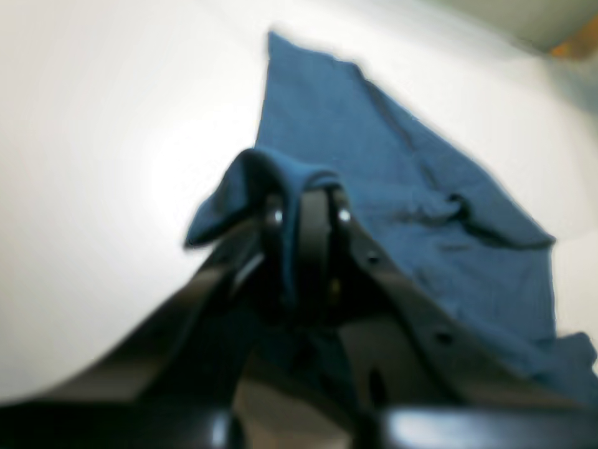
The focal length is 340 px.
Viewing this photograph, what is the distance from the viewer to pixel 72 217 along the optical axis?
28.4cm

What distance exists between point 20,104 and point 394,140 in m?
0.406

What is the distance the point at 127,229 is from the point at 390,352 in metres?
0.283

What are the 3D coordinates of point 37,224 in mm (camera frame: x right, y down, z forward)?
(-212, 0, 273)

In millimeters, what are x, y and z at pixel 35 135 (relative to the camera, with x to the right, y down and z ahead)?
(-236, -79, 301)

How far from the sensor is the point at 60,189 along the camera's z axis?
291 millimetres

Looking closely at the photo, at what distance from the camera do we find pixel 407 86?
0.499m

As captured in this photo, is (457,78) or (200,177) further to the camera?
(457,78)

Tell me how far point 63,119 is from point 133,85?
3.04 inches

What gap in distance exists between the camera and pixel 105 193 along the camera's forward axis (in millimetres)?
302

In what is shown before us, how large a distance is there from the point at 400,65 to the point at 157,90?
0.352 m

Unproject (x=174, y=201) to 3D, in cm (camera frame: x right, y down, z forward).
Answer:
(-11.7, -2.1, 32.0)

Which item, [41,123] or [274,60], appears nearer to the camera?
[41,123]

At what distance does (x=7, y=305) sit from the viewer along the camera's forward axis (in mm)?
245

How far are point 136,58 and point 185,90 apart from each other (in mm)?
63

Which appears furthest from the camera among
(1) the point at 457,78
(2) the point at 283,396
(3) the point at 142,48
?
(1) the point at 457,78

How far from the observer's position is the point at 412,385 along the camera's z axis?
60 mm

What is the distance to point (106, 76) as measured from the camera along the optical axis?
0.349 m

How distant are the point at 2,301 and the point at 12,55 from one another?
0.241 m

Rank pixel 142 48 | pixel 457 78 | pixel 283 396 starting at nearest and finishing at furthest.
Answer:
1. pixel 283 396
2. pixel 142 48
3. pixel 457 78

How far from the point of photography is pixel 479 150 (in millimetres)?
504

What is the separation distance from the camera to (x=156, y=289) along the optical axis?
284 mm
